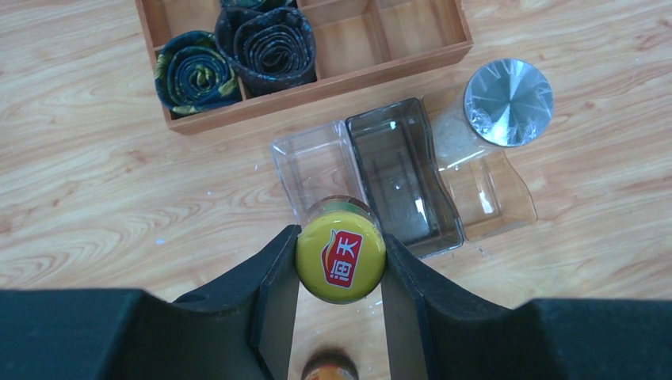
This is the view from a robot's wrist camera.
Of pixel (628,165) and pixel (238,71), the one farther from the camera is pixel (628,165).
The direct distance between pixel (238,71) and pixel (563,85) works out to 38.6 centimeters.
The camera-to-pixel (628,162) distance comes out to 41.4 centimeters.
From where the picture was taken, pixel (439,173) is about 37.3 centimeters away.
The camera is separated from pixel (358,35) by 41.6 centimeters.
